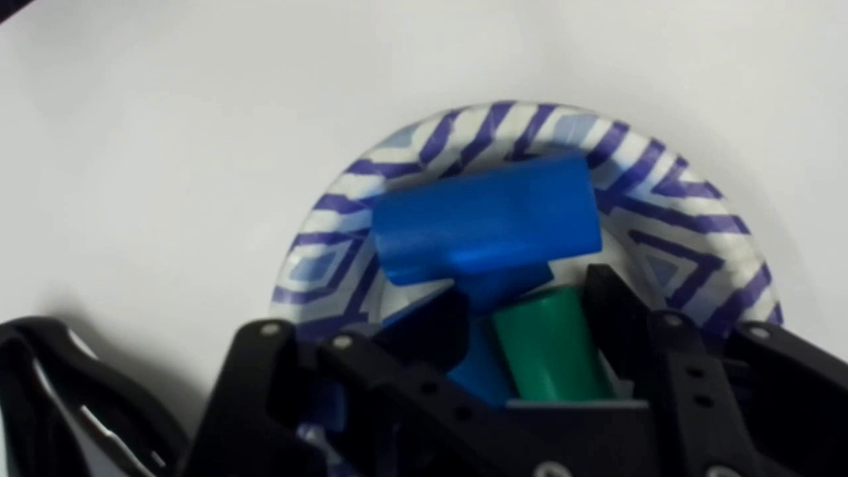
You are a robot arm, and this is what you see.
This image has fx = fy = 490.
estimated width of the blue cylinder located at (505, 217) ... 2.8 centimetres
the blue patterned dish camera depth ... 14.0 centimetres
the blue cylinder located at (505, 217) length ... 6.1 centimetres
